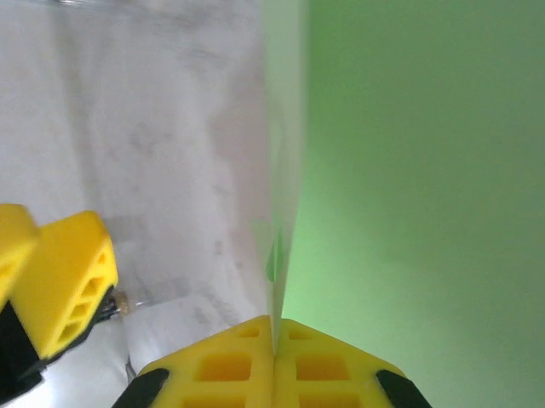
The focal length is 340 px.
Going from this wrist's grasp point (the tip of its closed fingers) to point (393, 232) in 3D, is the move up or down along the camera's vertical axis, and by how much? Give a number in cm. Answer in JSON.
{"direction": "up", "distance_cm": 2.8}

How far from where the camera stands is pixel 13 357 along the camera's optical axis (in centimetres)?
14.2

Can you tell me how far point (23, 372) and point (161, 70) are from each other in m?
0.20

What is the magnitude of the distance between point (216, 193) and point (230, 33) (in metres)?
0.09

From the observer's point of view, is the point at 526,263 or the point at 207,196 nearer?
the point at 526,263

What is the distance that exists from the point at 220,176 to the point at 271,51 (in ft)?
0.26

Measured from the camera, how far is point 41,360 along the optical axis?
0.460ft

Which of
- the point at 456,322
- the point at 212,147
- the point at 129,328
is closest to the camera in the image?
the point at 456,322

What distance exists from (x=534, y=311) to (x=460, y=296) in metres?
0.02

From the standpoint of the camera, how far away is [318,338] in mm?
77

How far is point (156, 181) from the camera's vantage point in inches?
11.69

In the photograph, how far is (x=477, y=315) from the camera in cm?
8.7

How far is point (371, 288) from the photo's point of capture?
0.377ft

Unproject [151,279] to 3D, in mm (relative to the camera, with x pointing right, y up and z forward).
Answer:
(-136, -81, 375)

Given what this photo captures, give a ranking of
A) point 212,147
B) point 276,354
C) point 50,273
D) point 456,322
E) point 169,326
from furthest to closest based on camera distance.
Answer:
point 169,326, point 212,147, point 50,273, point 456,322, point 276,354

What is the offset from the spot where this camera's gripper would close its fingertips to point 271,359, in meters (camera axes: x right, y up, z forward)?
(-0.001, 0.005, -0.025)

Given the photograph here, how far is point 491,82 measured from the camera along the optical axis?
0.07 meters

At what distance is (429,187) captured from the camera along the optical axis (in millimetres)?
92

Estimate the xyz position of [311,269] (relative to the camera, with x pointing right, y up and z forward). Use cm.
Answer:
(1.6, -2.6, 14.0)

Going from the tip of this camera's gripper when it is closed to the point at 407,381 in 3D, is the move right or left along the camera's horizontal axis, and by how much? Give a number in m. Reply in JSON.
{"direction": "right", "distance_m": 0.024}

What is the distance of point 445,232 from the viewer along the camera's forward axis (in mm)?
90

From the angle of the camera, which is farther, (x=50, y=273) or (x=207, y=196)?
(x=207, y=196)

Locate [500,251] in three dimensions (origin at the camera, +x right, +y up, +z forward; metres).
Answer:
(0.055, -0.011, 0.080)

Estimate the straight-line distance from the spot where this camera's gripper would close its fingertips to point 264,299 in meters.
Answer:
0.09

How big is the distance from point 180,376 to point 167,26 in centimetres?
22.4

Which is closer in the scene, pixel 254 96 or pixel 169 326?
pixel 254 96

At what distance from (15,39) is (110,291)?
25.92 inches
